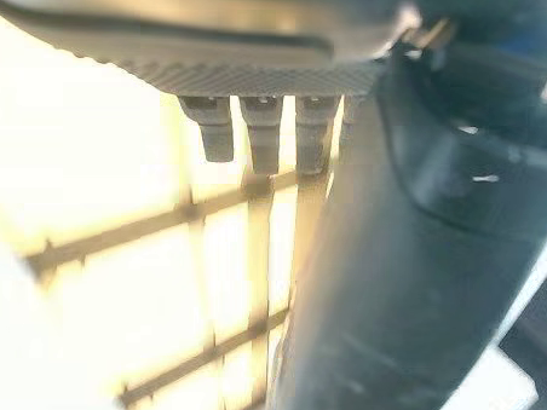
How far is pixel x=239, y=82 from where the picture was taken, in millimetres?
Somewhere near 74 millimeters.
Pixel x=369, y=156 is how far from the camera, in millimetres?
Roughly 59 millimeters.
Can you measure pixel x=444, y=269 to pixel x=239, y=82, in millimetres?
Around 52 millimeters.
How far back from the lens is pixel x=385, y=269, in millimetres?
Maybe 63 millimeters.
